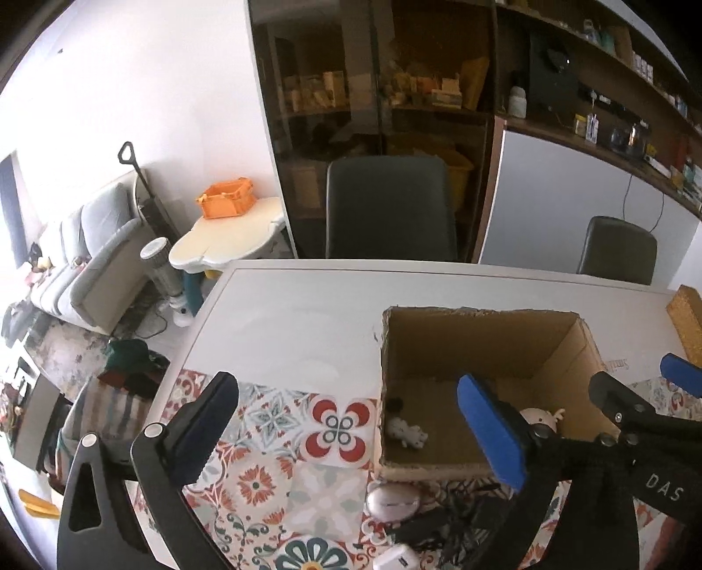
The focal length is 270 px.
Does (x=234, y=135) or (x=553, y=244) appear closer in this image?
(x=553, y=244)

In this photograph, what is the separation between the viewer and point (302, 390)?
1.205 ft

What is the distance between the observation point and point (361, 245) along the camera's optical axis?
83.1 cm

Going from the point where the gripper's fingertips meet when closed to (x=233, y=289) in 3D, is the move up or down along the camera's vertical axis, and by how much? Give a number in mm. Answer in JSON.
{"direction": "up", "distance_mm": 53}

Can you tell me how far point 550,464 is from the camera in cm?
4.9

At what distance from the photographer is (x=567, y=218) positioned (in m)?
0.770

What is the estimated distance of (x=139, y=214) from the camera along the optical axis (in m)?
1.374

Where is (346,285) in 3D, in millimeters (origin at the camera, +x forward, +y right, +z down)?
(511, -3, -25)

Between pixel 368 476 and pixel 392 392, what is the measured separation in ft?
0.378

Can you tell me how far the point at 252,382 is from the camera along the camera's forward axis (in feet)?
1.249

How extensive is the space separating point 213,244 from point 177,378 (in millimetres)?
932

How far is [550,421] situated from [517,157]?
83.9 cm

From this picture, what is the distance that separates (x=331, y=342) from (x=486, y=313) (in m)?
0.251

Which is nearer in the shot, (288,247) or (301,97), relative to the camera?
(301,97)

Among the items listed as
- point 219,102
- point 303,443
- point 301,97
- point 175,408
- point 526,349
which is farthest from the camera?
point 219,102

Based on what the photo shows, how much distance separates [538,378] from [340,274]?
1.317ft

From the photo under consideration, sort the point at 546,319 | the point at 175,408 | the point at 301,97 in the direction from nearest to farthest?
1. the point at 546,319
2. the point at 175,408
3. the point at 301,97

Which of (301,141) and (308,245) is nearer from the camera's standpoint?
(301,141)

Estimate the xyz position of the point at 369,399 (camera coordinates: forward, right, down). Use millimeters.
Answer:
(350, 29, 138)

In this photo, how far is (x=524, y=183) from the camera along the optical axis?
740mm

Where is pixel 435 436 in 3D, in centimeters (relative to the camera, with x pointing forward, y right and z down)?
(29.3, 10.9, 17.3)

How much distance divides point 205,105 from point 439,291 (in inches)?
60.25

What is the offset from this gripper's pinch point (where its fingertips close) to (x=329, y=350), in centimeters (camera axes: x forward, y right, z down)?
(28.1, -2.8, 4.7)

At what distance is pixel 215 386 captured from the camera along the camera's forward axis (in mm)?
88

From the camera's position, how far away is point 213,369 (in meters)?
0.399

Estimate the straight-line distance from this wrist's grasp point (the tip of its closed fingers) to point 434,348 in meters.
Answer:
0.184

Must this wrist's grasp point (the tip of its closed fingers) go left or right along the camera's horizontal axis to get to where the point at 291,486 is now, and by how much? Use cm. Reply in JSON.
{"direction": "left", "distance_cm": 7.0}
